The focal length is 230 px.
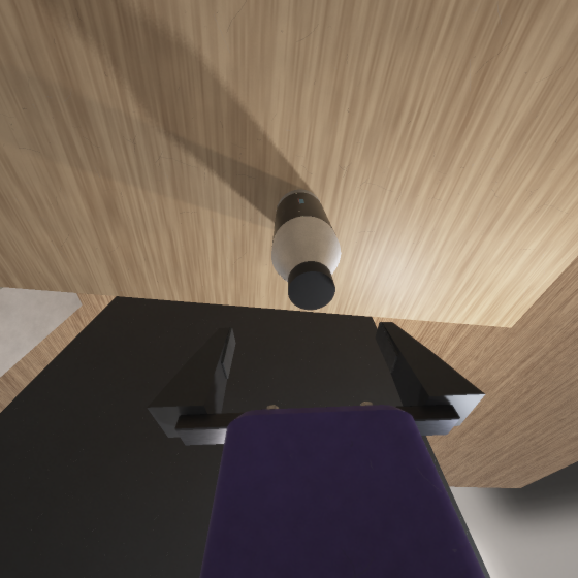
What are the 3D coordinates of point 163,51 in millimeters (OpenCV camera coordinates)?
(-106, -201, 195)

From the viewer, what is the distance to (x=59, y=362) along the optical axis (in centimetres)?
62.9

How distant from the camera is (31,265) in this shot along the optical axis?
0.310 metres

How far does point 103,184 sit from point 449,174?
37.9 centimetres

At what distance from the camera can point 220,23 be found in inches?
7.33

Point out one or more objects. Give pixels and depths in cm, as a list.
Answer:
- bottle [304, 250]: 15.7 cm

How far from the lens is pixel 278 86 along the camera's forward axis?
0.209 metres

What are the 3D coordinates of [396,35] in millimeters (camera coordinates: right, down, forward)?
(89, -210, 191)

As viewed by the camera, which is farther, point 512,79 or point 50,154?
point 50,154

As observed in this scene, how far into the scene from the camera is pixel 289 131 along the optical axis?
0.749ft

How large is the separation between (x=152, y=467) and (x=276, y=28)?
0.692 metres

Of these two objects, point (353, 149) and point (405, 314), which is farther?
point (405, 314)

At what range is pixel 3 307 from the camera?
3.574ft

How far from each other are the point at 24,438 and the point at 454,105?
0.901 metres

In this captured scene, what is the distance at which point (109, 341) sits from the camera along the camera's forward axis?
70.4cm

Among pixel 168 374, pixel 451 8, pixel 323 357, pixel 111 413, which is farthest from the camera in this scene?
pixel 323 357

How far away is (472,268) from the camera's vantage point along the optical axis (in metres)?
0.322

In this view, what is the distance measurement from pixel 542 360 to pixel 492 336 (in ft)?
2.119
